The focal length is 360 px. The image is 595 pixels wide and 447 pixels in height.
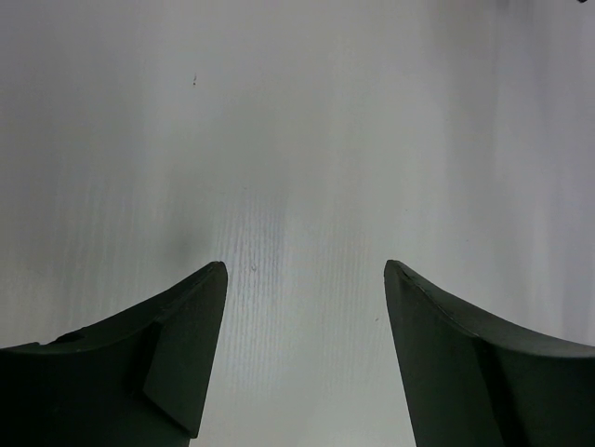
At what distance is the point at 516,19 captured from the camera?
0.372 meters

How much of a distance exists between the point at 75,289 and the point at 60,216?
0.037 metres

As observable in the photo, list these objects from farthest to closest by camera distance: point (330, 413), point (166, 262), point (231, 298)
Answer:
point (330, 413) > point (231, 298) > point (166, 262)

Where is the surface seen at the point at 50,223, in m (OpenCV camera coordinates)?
(-0.121, -0.001, 0.173)

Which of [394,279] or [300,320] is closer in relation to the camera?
[394,279]

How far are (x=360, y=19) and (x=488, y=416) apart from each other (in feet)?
0.904

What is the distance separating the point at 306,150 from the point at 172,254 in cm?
11.0

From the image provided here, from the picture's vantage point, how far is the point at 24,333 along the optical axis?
169 mm

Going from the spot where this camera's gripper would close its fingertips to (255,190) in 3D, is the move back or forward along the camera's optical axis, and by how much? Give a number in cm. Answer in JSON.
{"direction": "forward", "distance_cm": 7.8}

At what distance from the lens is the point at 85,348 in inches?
2.45

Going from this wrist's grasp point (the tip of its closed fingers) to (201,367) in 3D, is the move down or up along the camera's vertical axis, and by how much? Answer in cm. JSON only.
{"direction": "down", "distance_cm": 2.7}

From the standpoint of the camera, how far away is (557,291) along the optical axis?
43.0cm

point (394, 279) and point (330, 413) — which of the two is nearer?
point (394, 279)

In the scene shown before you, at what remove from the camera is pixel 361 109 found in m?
0.270

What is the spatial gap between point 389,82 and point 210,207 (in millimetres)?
173

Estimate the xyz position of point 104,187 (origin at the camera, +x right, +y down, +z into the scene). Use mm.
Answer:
(-101, -19, 185)

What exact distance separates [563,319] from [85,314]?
19.97 inches

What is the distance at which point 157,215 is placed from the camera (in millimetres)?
198

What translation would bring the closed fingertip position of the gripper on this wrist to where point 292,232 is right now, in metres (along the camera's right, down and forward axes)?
(-0.008, -0.014, 0.093)

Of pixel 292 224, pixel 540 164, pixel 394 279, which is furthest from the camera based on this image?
pixel 540 164

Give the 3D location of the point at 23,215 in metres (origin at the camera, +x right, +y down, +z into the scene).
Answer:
(-0.130, -0.004, 0.168)

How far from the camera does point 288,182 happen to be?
0.240m

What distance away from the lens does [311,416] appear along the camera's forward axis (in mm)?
254

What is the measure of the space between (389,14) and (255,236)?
0.205 m

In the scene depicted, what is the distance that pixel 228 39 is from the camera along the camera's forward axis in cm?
21.6

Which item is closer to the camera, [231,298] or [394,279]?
[394,279]

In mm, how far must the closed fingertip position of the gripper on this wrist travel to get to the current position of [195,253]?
87
